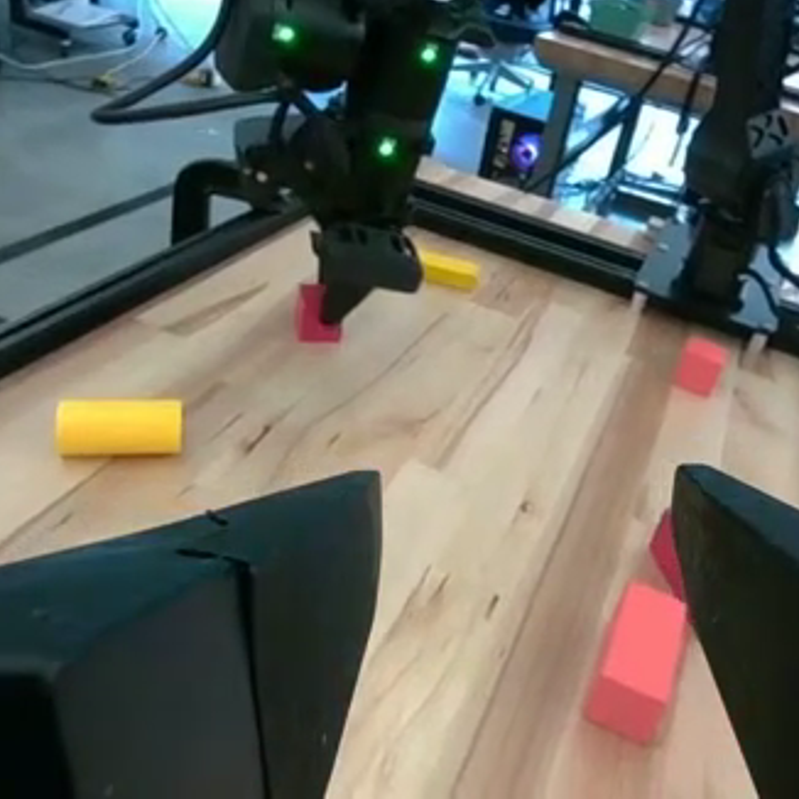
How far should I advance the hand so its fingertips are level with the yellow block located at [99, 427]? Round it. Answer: Around 0.28 m to go.
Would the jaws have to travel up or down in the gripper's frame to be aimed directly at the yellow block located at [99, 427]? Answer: Shift down.
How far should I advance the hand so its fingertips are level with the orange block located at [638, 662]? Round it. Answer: Around 0.18 m to go.
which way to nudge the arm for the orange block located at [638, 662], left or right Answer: I'm going with right.
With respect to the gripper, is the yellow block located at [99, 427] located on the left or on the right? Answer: I'd say left.
